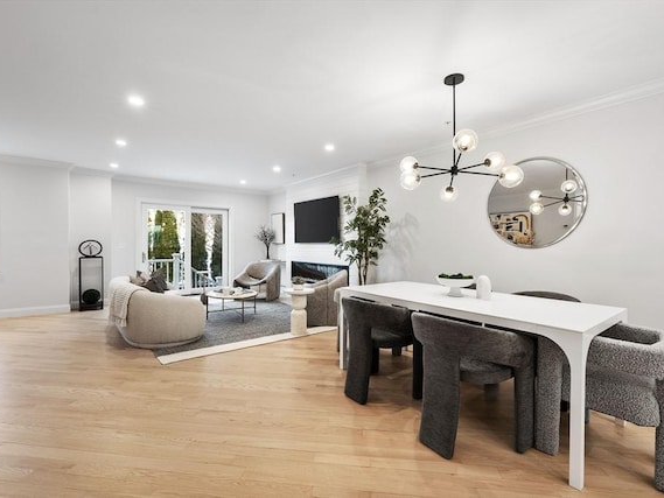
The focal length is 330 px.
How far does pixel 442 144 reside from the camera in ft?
14.6

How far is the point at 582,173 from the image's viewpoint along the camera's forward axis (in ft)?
10.5

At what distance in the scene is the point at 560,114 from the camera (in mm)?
3306

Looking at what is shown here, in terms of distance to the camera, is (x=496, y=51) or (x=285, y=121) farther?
(x=285, y=121)

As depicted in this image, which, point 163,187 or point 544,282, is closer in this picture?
point 544,282

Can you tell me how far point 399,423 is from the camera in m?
2.29

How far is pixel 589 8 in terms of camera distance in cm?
191

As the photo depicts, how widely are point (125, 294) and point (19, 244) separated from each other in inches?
128

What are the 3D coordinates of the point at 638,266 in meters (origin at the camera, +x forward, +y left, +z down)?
(2.87, -2.69, 0.15)

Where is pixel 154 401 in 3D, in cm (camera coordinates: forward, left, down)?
(262, 137, 119)

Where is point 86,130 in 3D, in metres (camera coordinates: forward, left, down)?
(4.04, 2.92, -1.42)

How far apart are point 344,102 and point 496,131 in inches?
74.8

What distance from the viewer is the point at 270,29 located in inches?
83.8

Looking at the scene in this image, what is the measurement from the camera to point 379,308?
245 centimetres

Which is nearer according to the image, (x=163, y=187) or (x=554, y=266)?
(x=554, y=266)

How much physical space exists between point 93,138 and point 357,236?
12.7 feet

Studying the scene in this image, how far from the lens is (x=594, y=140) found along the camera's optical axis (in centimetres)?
312

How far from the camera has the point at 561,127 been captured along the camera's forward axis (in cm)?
334

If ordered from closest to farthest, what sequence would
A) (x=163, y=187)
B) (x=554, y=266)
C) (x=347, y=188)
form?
(x=554, y=266), (x=347, y=188), (x=163, y=187)

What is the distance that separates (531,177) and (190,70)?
3.43 m

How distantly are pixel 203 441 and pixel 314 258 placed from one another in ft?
16.1

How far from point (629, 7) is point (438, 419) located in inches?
104

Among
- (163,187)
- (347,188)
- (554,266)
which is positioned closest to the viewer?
(554,266)
